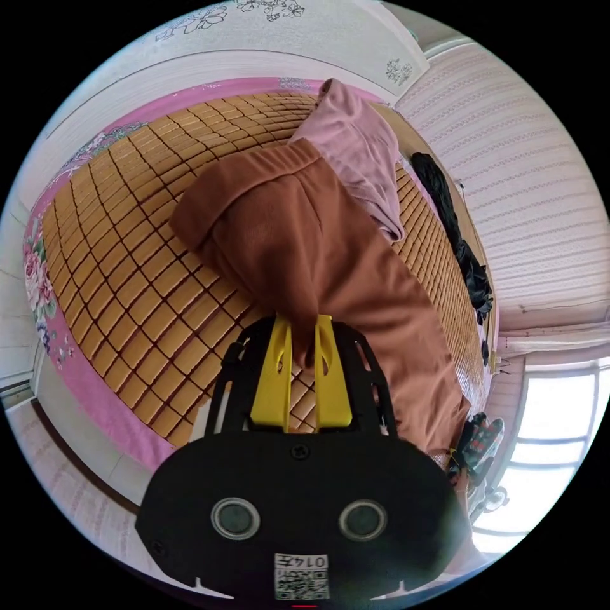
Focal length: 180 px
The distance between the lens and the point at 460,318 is 51.9 cm.
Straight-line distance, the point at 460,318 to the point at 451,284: 15.0 cm.
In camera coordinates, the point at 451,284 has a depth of 48.6 cm.
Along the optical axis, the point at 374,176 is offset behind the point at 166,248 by 11.5 cm.
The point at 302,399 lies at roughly 20.8 cm from the camera.
